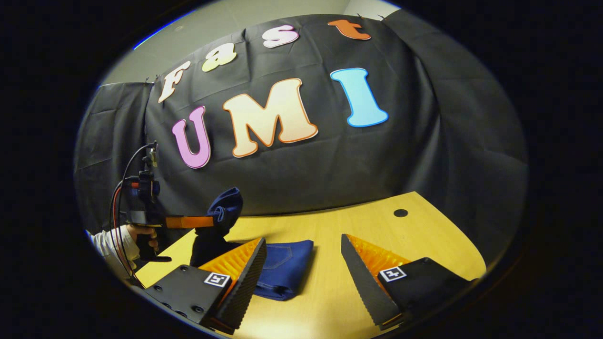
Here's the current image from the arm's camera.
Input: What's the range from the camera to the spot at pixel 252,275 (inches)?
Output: 3.3 in.
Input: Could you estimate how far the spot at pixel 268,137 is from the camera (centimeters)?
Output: That's 58.2 cm.
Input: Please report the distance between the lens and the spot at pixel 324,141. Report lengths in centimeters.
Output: 56.4 cm, roughly.
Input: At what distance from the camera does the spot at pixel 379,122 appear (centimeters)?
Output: It's 51.2 cm away.
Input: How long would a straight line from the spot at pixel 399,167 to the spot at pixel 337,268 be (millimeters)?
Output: ~514 mm
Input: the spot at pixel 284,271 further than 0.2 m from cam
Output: Yes
